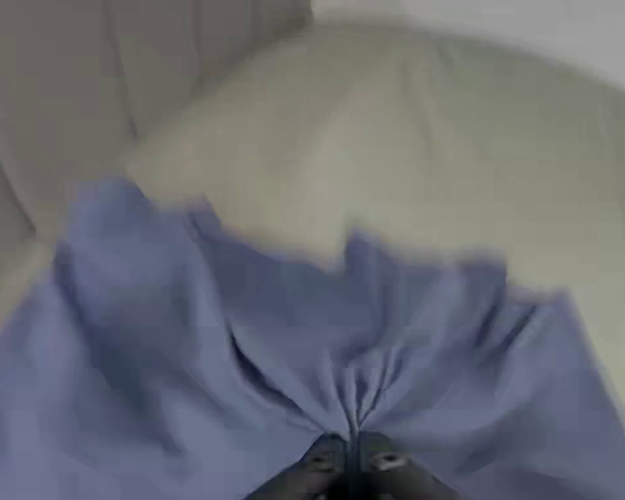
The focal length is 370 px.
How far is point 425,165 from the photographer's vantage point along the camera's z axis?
395 mm

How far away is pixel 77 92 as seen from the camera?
0.305 meters

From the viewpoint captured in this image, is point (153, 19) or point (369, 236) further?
point (153, 19)

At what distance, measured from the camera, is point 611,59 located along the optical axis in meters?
0.623

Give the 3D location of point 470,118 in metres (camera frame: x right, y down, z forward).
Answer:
(0.234, -0.206, 0.508)

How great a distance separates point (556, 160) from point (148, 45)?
1.811 feet

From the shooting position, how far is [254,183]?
36.0 cm

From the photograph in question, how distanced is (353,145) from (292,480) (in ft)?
1.266

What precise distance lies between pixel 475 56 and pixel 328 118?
0.558m

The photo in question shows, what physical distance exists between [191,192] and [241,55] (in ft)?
1.145

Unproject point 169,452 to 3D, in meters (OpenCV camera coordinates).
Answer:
(-0.087, 0.116, 0.186)

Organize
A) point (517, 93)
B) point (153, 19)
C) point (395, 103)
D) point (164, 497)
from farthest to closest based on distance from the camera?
point (517, 93) → point (395, 103) → point (153, 19) → point (164, 497)

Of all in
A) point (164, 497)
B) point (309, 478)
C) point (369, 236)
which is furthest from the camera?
point (369, 236)

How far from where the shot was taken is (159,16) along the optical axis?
0.370 m

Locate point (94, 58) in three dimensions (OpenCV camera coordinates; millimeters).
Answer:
(-224, -198, 308)

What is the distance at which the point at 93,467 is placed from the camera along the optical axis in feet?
0.579

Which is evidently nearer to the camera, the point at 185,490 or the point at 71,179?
the point at 185,490

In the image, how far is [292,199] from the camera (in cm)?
34.2

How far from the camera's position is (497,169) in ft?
1.327

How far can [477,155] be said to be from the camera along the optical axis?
42.4 centimetres

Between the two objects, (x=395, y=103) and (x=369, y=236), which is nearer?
(x=369, y=236)

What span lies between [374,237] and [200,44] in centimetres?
38.7

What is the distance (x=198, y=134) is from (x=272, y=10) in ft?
1.184
